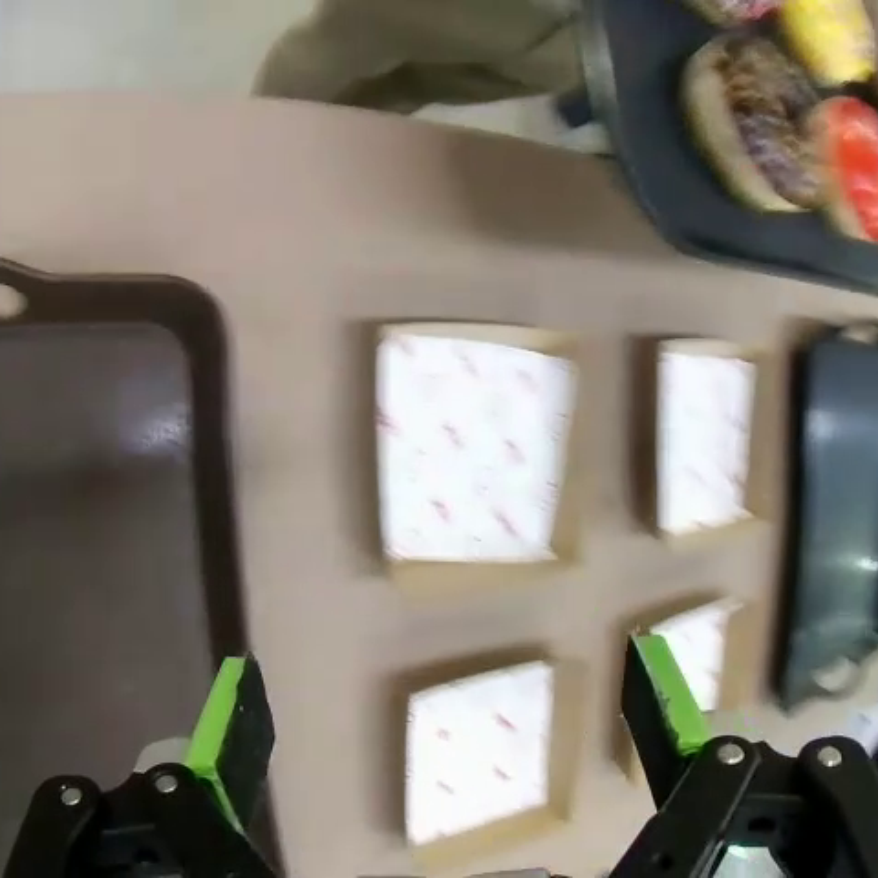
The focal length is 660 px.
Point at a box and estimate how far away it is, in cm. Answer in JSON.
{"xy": [476, 397], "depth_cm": 39.6}
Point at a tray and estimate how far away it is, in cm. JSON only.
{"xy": [64, 608], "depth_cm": 28.5}
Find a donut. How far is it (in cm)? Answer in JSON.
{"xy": [749, 99], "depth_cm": 26.8}
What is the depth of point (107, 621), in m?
0.296
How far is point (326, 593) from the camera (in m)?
0.362
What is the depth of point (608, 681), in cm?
48.3
